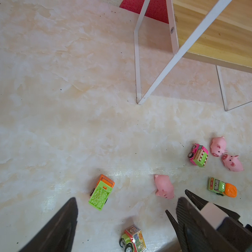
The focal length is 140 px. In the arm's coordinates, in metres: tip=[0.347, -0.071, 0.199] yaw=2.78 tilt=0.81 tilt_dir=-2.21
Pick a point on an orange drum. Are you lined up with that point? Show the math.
Orange drum: pixel (231, 190)
Going straight down, the gripper lands at: (101, 184)
Offset right in the image: about 0.284 m
Offset up in the image: about -0.021 m
Image right, in the arm's axes = (cos(yaw), sin(yaw)) = (cos(2.78), sin(2.78)) = (-0.935, 0.354)
Image up, in the arm's axes = (-sin(yaw), cos(yaw)) = (-0.354, -0.935)
Move = offset right * image right + offset up * image up = 0.284 * (-0.935, 0.354) + (-0.021) * (-0.354, -0.935) = (-0.258, 0.120) m
New position = tip + move = (0.347, -0.071) + (-0.258, 0.120) = (0.089, 0.049) m
Length of the move = sqrt((-0.258)^2 + 0.120^2) = 0.285 m
Lined up (within 0.02 m)? 0.285 >= 0.02, so no
